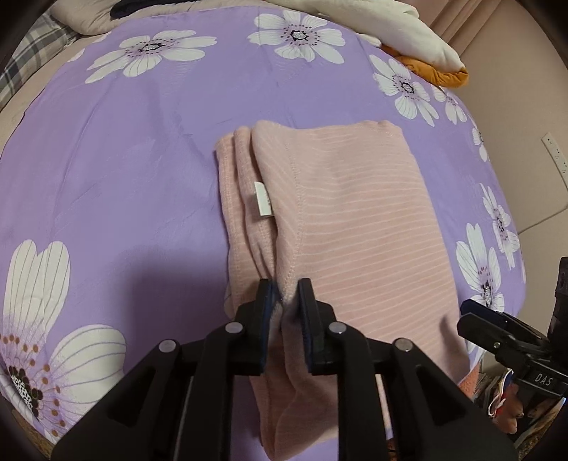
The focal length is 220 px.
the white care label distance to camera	12.5 centimetres
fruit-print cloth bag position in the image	Not visible
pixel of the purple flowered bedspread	(124, 170)
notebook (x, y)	Not in view
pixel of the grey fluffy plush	Can't see any grey fluffy plush
